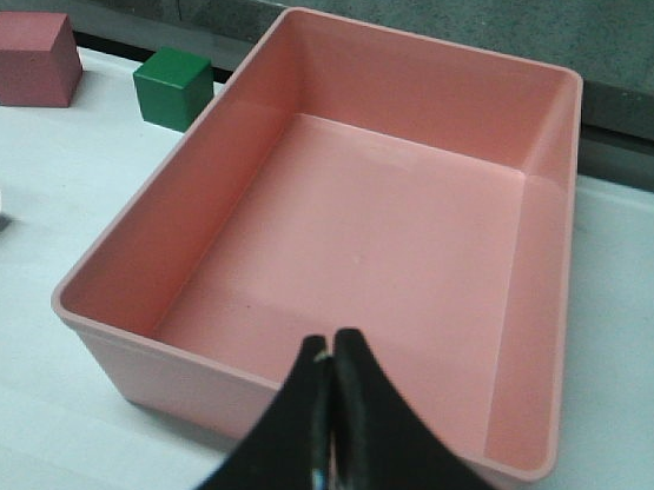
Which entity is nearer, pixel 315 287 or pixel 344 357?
pixel 344 357

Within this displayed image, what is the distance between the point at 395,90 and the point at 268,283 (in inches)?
8.07

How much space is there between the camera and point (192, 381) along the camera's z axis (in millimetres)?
287

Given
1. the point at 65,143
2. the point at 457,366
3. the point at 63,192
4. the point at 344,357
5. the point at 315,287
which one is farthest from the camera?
the point at 65,143

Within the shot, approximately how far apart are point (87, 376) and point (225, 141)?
17.8cm

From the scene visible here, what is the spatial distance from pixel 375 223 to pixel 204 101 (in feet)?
0.64

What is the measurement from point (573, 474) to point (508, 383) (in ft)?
0.21

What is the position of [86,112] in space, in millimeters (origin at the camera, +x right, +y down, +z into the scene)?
(-218, -121, 526)

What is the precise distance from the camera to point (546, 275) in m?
0.35

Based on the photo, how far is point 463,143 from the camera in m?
0.51

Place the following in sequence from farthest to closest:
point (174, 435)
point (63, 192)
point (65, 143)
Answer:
point (65, 143)
point (63, 192)
point (174, 435)

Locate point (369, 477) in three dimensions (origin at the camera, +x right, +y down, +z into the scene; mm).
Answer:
(5, 27, 69)

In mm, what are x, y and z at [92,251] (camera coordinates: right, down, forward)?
(-120, 3, 299)

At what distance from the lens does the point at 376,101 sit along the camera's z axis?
20.00 inches

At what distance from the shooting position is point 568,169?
374 millimetres

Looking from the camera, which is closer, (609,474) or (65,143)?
(609,474)

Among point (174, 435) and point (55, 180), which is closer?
point (174, 435)

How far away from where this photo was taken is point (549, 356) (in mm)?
290

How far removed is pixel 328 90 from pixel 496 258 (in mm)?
209

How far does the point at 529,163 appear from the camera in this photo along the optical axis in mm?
499

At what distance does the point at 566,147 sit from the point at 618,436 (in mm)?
189

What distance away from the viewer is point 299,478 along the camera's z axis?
6.8cm

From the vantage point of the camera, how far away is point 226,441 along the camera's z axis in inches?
13.57
